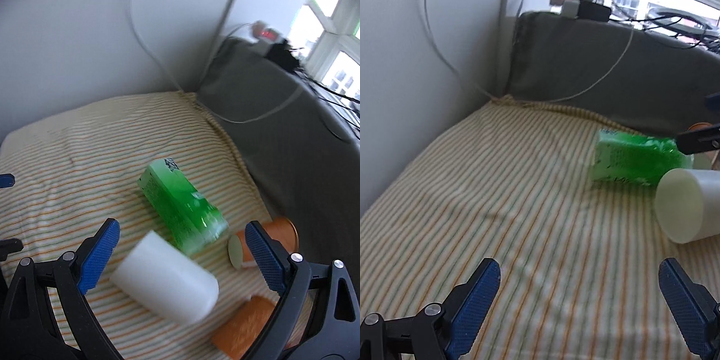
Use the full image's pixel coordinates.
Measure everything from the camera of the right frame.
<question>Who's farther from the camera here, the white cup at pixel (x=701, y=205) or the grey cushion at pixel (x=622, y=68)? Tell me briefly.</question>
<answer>The grey cushion is more distant.</answer>
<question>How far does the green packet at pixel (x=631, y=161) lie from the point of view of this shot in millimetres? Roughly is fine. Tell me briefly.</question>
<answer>248 millimetres, roughly.</answer>
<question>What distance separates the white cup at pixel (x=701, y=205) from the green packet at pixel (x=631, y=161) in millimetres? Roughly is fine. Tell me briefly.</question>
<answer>About 99 millimetres, straight-line.</answer>
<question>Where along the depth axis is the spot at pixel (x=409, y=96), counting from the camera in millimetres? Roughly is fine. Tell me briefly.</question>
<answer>It's about 300 millimetres away.</answer>
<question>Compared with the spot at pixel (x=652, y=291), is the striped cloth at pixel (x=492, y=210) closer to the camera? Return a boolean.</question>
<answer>false</answer>
